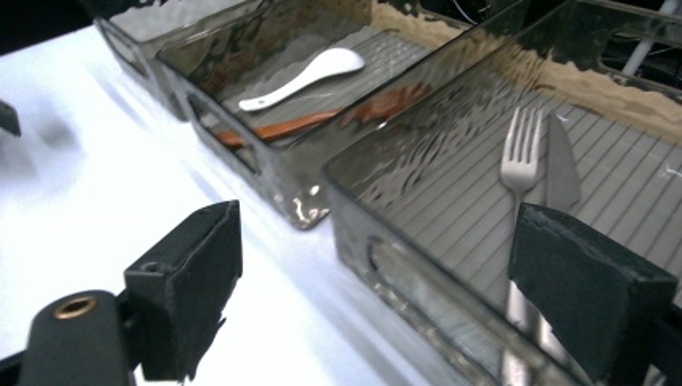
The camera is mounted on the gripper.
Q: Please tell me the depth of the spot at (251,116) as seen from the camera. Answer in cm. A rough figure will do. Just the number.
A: 31
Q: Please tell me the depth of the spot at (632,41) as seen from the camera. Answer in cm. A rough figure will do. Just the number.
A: 25
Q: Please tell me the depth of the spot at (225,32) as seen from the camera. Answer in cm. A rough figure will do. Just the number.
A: 31
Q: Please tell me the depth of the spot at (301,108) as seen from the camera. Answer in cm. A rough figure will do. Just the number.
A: 32
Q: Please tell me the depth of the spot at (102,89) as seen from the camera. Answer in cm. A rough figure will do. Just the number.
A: 37
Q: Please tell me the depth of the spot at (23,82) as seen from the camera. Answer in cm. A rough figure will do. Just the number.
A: 40
